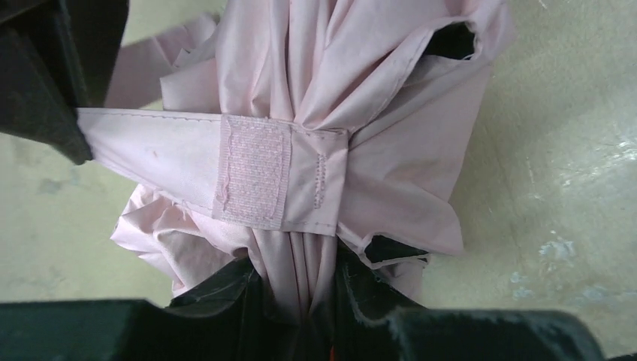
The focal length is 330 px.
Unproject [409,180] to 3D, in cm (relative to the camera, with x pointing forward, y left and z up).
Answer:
(10.4, -2.8, 0.1)

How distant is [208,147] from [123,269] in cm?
23.4

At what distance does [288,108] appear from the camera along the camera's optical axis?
0.304 feet

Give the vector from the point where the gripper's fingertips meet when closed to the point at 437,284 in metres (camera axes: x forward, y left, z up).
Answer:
(0.015, -0.065, -0.027)

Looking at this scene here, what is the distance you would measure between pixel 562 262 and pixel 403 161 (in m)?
0.097

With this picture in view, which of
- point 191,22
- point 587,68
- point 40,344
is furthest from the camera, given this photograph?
point 191,22

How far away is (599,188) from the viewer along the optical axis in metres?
0.127

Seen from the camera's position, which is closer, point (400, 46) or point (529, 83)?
point (400, 46)

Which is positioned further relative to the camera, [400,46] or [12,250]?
[12,250]

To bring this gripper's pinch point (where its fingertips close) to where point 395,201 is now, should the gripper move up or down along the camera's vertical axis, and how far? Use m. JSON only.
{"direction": "up", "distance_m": 0.018}

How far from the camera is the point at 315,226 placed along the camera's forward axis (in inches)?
3.69

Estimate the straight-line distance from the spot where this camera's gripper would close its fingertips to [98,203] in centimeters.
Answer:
20.8

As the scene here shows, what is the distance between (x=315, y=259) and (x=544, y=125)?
0.108 m

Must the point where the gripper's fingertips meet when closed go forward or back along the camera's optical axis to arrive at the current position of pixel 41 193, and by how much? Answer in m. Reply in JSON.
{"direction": "forward", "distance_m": 0.143}

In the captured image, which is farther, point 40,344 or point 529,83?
point 529,83

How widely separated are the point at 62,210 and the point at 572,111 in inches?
14.49

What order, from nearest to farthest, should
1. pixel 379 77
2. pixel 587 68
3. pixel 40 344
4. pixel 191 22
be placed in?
1. pixel 40 344
2. pixel 379 77
3. pixel 587 68
4. pixel 191 22

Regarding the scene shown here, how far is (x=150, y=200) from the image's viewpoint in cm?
13.3

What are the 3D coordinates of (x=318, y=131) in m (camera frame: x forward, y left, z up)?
(0.091, 0.001, 0.014)

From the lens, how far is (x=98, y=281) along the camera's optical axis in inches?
11.31

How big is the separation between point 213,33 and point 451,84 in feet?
0.415

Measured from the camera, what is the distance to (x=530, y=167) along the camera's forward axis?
0.443ft

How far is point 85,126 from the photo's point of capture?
10.4 cm

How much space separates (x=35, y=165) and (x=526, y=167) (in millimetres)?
371

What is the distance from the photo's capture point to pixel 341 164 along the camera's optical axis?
9.2 centimetres

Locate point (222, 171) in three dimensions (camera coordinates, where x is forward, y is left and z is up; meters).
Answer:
(0.093, 0.029, 0.003)

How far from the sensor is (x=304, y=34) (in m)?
0.091
